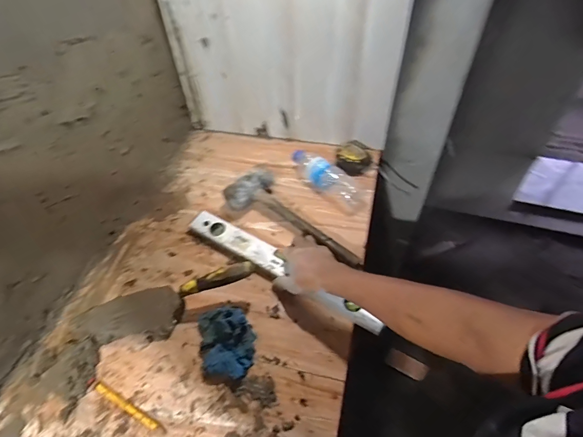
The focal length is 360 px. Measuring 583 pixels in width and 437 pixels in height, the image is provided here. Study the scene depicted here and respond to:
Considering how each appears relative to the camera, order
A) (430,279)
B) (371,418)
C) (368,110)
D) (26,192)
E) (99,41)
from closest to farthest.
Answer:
(26,192), (99,41), (368,110), (371,418), (430,279)

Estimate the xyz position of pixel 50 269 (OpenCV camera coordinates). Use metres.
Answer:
(-0.434, 0.091, 0.651)

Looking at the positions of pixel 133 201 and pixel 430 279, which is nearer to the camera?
pixel 133 201

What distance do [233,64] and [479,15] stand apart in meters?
0.558

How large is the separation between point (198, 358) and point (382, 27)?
0.736m

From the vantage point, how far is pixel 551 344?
0.324 m

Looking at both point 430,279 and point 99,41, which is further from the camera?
point 430,279

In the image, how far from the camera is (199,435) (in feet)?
1.801

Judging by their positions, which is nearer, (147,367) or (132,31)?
(147,367)

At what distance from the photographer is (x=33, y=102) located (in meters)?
0.590

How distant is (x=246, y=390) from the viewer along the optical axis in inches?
23.14

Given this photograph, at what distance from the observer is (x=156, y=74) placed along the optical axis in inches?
36.61

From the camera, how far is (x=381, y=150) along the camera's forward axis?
99.5cm

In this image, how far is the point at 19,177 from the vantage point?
0.582 meters

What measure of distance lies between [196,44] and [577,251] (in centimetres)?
224.1

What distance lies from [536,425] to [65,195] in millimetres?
755

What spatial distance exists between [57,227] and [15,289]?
120mm

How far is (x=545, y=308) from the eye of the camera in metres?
1.993

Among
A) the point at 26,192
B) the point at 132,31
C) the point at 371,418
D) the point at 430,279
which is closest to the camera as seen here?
the point at 26,192

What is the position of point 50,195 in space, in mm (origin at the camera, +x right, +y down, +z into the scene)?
(-432, -42, 649)

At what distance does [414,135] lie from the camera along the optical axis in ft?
3.209

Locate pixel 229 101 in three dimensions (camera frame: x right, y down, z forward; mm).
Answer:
(-170, -322, 998)

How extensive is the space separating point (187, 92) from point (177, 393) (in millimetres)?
774
